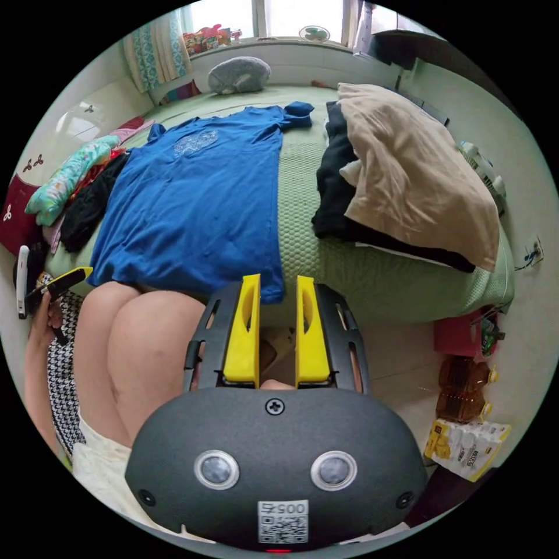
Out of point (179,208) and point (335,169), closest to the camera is point (335,169).
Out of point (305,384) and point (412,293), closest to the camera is point (305,384).
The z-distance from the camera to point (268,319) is 8.3 inches.
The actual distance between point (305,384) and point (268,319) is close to 6.1 inches.
